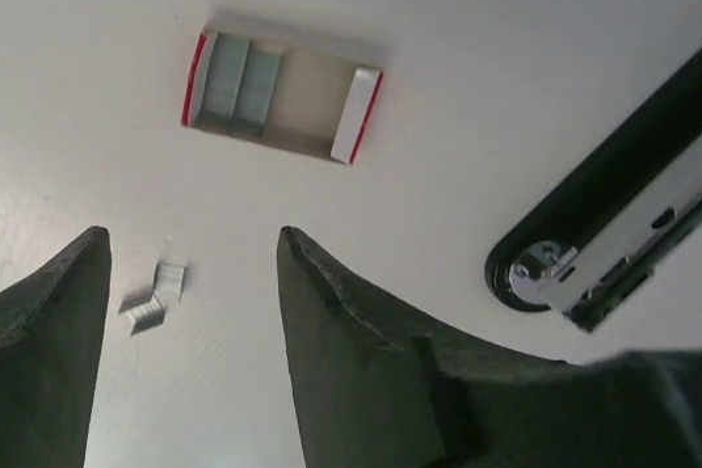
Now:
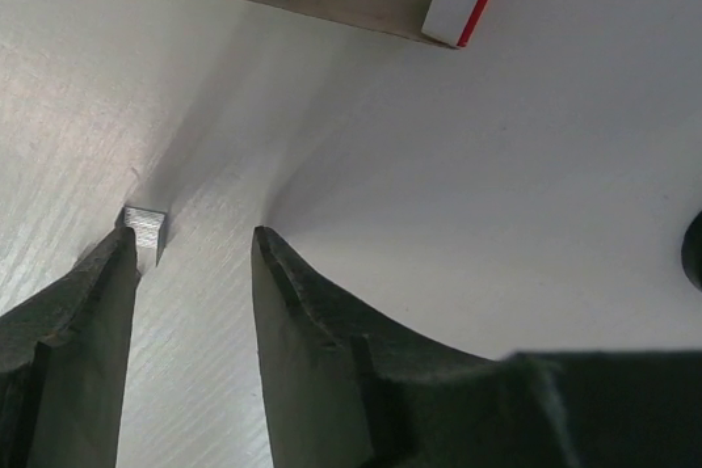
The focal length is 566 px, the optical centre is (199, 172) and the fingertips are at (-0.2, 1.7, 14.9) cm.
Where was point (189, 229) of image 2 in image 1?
[203, 278]
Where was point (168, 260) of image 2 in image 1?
[187, 300]
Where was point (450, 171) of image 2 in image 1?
[352, 235]
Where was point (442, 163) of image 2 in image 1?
[348, 230]
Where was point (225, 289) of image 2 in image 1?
[225, 320]
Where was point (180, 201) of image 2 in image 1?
[196, 259]
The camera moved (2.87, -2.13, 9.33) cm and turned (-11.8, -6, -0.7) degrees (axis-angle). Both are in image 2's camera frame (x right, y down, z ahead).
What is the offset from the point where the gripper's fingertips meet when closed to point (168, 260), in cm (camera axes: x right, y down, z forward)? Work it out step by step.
In image 1: (187, 300)
Lens distortion: small
With the camera's turn undone = (187, 300) rotated by (11.8, 6, 0.7) degrees = (245, 182)
Disparity in y = 182 − 260 = -78 px
Pixels from centre = 182 − 172 = 10 px
Depth = (focal length × move down − pixels from centre × move ahead) ÷ disparity = (566 × (-2.13) − 10 × 9.33) ÷ (-78) = (-1205.58 − 93.3) ÷ (-78) = -1298.88 ÷ (-78) = 16.7 cm
Right of the camera = (x − centre x) × depth ÷ focal length = (168 − 199) × 16.7 ÷ 566 = -0.9 cm
Down from the camera = (y − centre y) × depth ÷ focal length = (260 − 172) × 16.7 ÷ 566 = 2.6 cm
Offset = (right, down, depth) − fingertips = (-0.9, 2.6, 16.7) − (-0.2, 1.7, 14.9) = (-0.7, 0.9, 1.8) cm
Between the fingers? no
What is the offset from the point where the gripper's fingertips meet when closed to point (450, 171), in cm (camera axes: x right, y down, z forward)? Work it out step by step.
In image 1: (352, 235)
Lens distortion: small
With the camera's turn undone = (352, 235) rotated by (11.8, 6, 0.7) degrees = (417, 120)
Disparity in y = 120 − 171 = -51 px
Pixels from centre = 120 − 172 = -52 px
Depth = (focal length × move down − pixels from centre × move ahead) ÷ disparity = (566 × (-2.13) − (-52) × 9.33) ÷ (-51) = (-1205.58 − (-485.16)) ÷ (-51) = -720.42 ÷ (-51) = 14.1 cm
Right of the camera = (x − centre x) × depth ÷ focal length = (450 − 199) × 14.1 ÷ 566 = 6.3 cm
Down from the camera = (y − centre y) × depth ÷ focal length = (171 − 172) × 14.1 ÷ 566 = 0.0 cm
Offset = (right, down, depth) − fingertips = (6.3, 0.0, 14.1) − (-0.2, 1.7, 14.9) = (6.5, -1.7, -0.8) cm
Between the fingers? no
